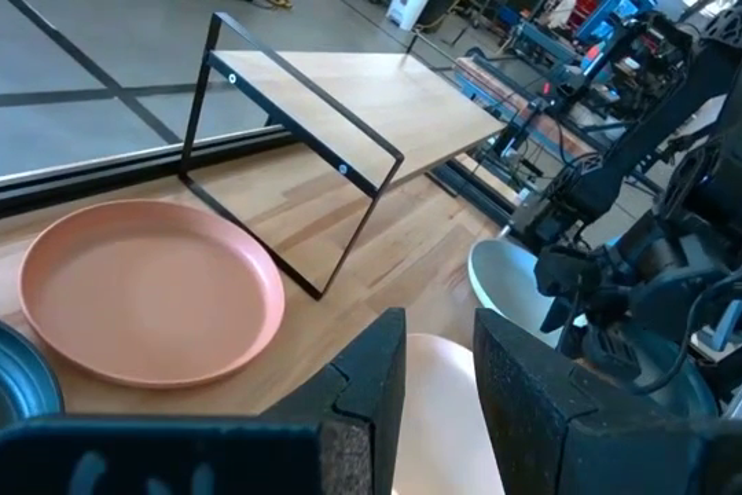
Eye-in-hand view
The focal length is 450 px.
How far is the dark plate at 11,392 from the end effector fingertips? Answer: 11.2 in
How far is the terracotta plate at 151,294 from the end effector fingertips? Answer: 12.9 in
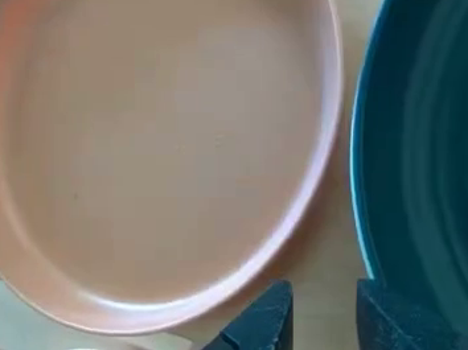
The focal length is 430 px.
How far is the terracotta plate at 148,97 from the end effector fingertips? Answer: 5.4 in
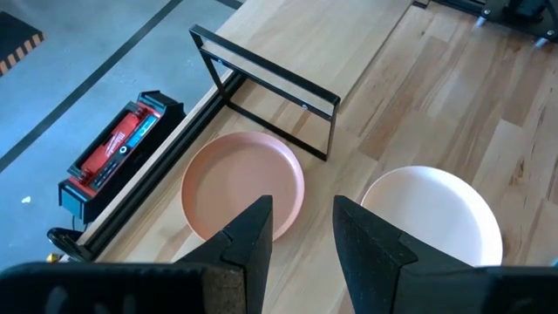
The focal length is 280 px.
How far is the pink plate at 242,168 from the end effector fingertips? Answer: 13.8 in
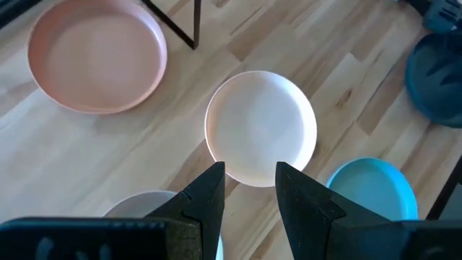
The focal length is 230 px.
How far is the pink plate at 97,51 from the end effector fingertips? Answer: 14.0 in
